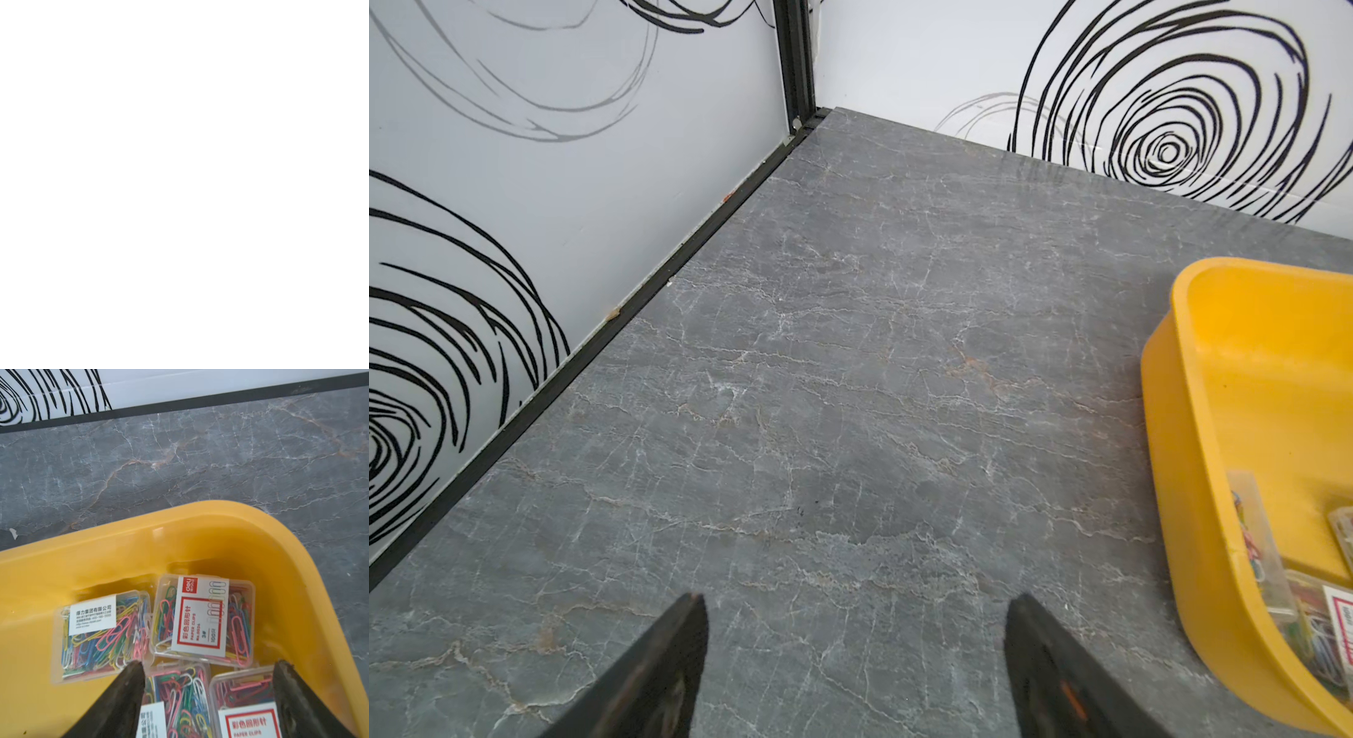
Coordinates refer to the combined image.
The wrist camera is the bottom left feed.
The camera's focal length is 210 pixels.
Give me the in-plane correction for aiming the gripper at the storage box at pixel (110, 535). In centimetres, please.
I'd say 5.3 centimetres left and 4.6 centimetres up.
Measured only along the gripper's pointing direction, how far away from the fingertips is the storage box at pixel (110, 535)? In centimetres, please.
3.9 centimetres in the pointing direction.
